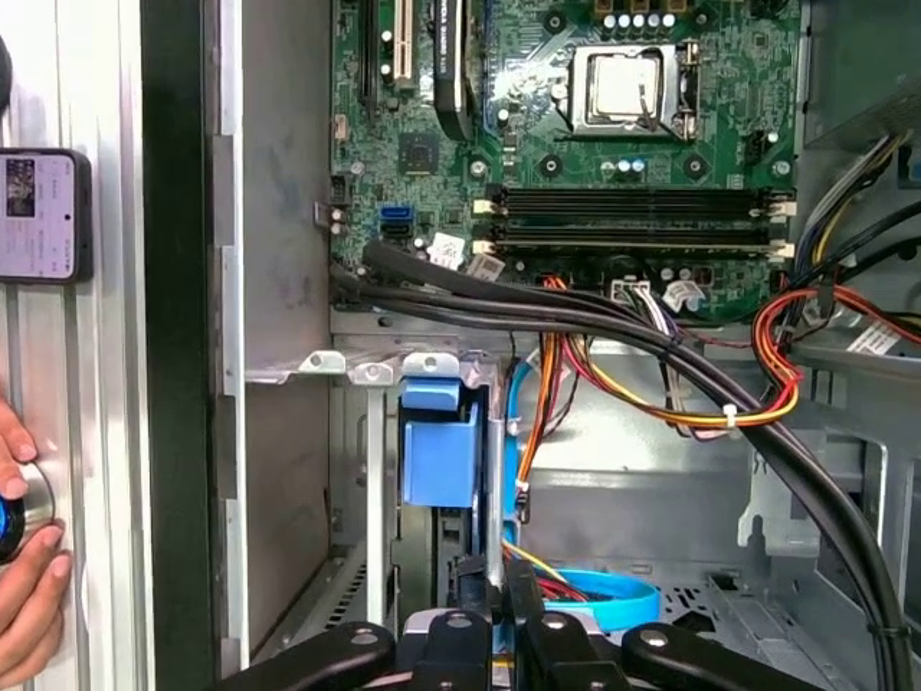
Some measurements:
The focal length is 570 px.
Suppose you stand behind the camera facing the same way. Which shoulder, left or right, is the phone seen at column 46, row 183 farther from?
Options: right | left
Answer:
right
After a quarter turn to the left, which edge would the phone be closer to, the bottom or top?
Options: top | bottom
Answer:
bottom
